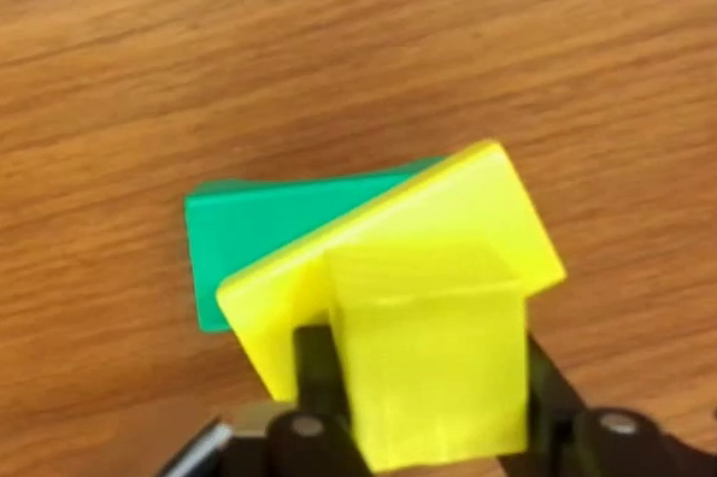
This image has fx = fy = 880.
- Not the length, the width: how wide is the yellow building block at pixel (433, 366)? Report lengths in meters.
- 0.030 m
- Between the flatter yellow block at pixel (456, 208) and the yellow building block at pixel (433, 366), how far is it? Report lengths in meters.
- 0.034 m
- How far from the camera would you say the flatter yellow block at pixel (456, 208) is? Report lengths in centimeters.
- 16.2 cm
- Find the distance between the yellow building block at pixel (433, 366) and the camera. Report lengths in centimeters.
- 14.3 cm
